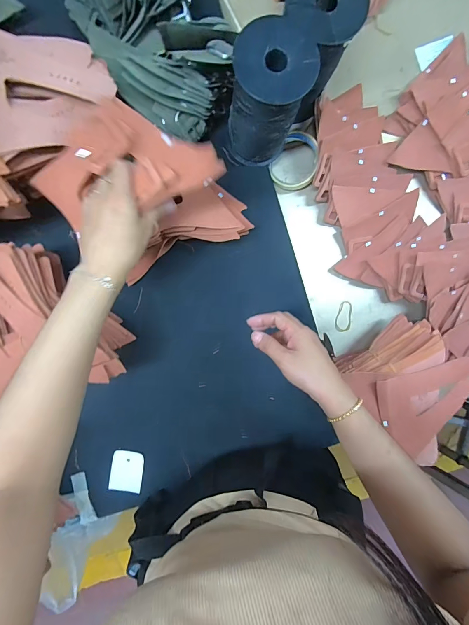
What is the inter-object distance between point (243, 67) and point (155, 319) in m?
0.367

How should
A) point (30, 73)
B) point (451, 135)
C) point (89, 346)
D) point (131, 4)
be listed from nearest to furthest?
point (89, 346) < point (30, 73) < point (131, 4) < point (451, 135)

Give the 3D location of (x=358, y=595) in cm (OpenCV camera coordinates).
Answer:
(7.5, 17.1, 19.1)

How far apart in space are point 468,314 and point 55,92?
2.285 ft

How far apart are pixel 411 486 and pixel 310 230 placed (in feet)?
1.343

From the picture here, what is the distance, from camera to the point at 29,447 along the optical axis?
0.258 meters

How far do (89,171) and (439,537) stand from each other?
20.07 inches

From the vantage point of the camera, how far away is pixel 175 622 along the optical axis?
0.197 m

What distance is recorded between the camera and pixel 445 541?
11.67 inches

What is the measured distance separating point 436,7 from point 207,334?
68.2 centimetres

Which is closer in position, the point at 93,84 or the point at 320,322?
the point at 93,84

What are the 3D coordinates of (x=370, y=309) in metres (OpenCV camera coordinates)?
(0.246, -0.006, 0.572)

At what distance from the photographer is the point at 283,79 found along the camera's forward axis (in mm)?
362

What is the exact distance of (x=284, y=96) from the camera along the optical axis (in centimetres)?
36.7

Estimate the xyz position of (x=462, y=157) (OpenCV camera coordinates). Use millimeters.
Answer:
(373, -255, 518)

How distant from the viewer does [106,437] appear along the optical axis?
53.0 centimetres

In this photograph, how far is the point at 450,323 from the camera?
549mm

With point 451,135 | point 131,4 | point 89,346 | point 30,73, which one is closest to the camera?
point 89,346

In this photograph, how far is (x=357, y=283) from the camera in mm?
571

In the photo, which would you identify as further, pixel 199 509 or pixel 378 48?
pixel 378 48

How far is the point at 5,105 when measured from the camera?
14.21 inches

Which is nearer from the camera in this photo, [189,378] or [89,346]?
[89,346]

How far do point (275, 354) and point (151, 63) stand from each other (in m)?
0.412
